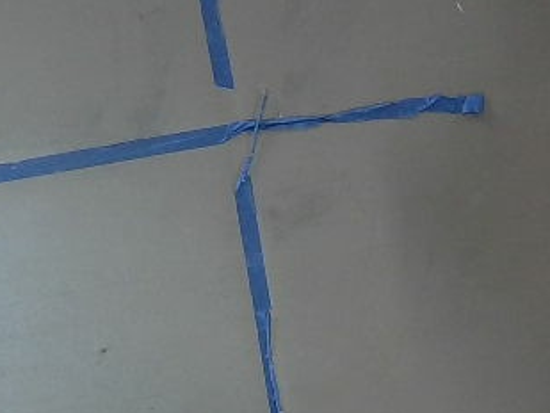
If you measured straight from the point at (289,75) to the point at (145,6) with a ruler, what would you get? No need to be exact.
=> 83 millimeters
Find the distance between the point at (13,40) and the camera. No need to be exact.
=> 426 millimeters
How far is the point at (198,339) from where the picture was taken? No need to be exact.
=> 458 millimeters
how far away is the point at (48,161) from the camera in this shot
No need to be exact.
=> 437 millimeters
What is the true 3D distance from the point at (198,339) to the point at (48,161)? No need to be exact.
=> 127 millimeters
